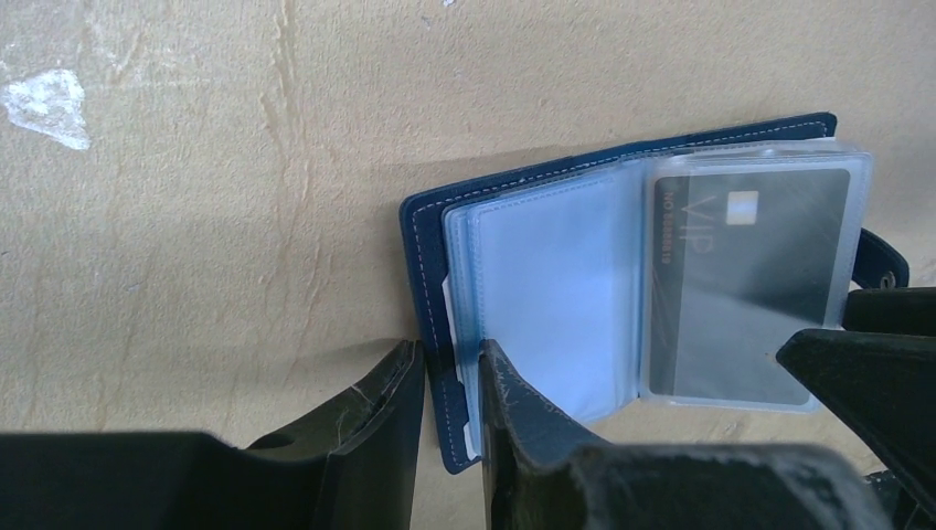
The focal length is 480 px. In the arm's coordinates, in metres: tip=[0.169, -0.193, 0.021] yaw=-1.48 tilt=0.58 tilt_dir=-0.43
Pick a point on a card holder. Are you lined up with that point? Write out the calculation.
Card holder: pixel (882, 264)
Where the gripper would land: (448, 345)
Gap right in the picture ≈ 0.148 m
Gap up in the picture ≈ 0.022 m
Picture right, in the arm's axes = (cos(yaw), sin(yaw)) = (cos(-1.48), sin(-1.48)) = (0.091, -0.996)
Picture up, in the arm's axes = (-sin(yaw), cos(yaw)) = (0.996, 0.091)
Move = gap right × picture right + gap up × picture up = 0.148 × (0.091, -0.996) + 0.022 × (0.996, 0.091) = (0.035, -0.145) m
Goal = tip + move = (0.169, -0.193) + (0.035, -0.145) = (0.204, -0.338) m
Distance to move = √(0.035² + (-0.145)²) = 0.149 m
Lined up (within 0.02 m)? 0.149 ≥ 0.02, so no
